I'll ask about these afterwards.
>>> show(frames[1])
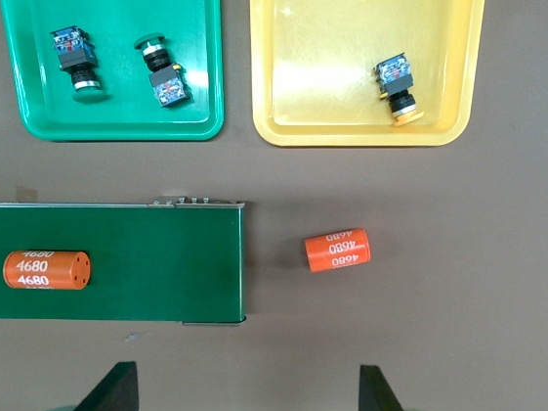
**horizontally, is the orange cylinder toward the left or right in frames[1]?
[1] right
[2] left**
[2] left

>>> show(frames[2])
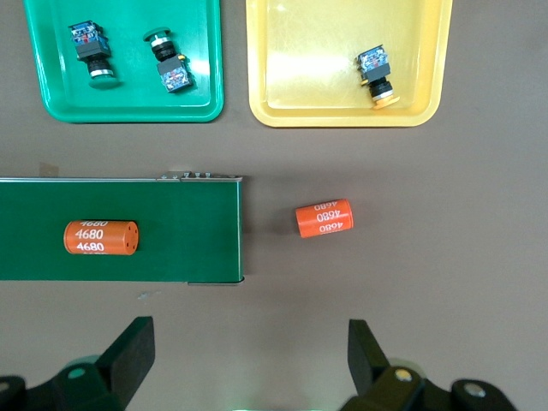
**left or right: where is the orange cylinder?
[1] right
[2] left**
[2] left

